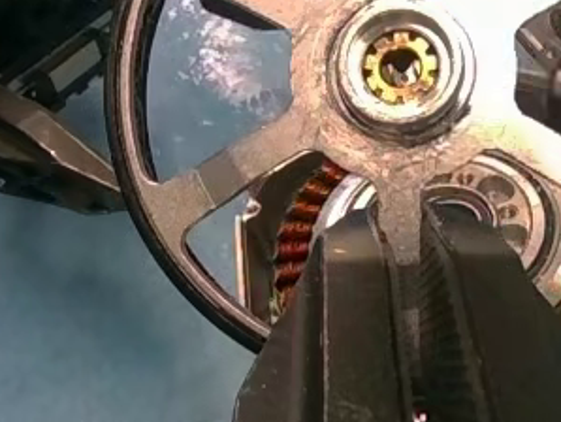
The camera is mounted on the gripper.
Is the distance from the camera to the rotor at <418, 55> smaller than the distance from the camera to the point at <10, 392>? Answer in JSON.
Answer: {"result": true}
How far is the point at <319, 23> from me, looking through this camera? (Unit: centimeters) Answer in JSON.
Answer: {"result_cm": 9.5}
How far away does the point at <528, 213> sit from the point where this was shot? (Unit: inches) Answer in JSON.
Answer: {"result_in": 5.7}
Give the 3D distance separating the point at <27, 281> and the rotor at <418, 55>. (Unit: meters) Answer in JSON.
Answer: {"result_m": 0.172}
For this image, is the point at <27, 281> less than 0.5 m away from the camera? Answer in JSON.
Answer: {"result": true}
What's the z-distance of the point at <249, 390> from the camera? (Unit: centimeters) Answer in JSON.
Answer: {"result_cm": 7.1}
